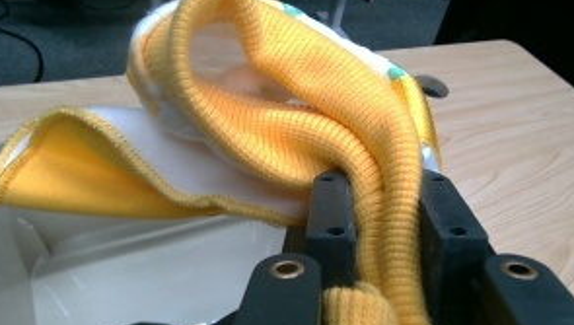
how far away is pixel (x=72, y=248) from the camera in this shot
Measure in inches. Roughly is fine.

About 12 in.

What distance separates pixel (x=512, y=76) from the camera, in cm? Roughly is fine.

About 58 cm.

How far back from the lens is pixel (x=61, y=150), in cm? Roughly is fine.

About 12 cm.

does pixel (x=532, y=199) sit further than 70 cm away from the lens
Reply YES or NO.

NO.

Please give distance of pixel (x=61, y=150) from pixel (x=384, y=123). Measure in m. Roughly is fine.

About 0.08 m.

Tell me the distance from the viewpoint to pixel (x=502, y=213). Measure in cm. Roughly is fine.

About 39 cm.

